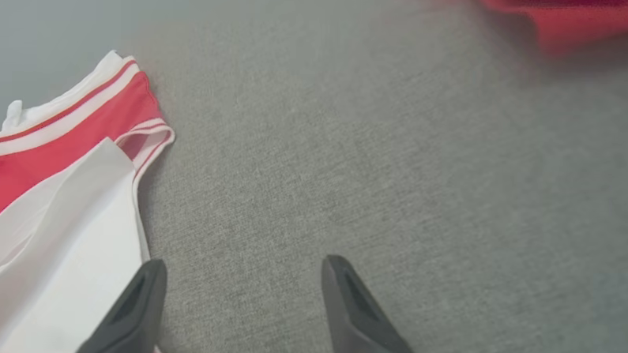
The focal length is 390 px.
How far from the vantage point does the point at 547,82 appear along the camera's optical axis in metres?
0.156

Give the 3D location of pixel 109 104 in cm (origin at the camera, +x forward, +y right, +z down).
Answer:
(24.8, -13.5, -4.9)

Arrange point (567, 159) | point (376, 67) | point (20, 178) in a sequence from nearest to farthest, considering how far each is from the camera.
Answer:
point (567, 159) < point (376, 67) < point (20, 178)

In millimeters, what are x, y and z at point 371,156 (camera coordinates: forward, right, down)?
(160, 21, -7)

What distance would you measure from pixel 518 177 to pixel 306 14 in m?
0.156

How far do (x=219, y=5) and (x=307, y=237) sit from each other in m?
0.237

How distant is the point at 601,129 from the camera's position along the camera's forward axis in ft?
0.458

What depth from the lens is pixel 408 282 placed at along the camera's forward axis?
0.416ft

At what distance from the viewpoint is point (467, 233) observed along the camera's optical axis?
0.131m

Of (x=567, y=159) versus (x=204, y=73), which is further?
(x=204, y=73)

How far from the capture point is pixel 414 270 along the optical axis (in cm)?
12.8

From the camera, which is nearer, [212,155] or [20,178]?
[212,155]

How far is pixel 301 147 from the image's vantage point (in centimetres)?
17.4

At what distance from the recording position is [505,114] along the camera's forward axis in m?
0.153

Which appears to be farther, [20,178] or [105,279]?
[20,178]

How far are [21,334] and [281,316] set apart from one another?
130 millimetres

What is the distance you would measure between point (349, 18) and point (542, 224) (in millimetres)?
143

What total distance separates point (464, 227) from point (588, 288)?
3.5 centimetres

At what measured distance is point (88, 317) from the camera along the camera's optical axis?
0.147m

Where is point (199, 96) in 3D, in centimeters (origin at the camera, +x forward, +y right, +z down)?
(23.0, -6.7, -4.7)

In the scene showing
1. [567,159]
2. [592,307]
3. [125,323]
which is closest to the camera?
[125,323]

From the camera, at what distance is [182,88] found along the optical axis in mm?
246

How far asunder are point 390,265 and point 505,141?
57mm
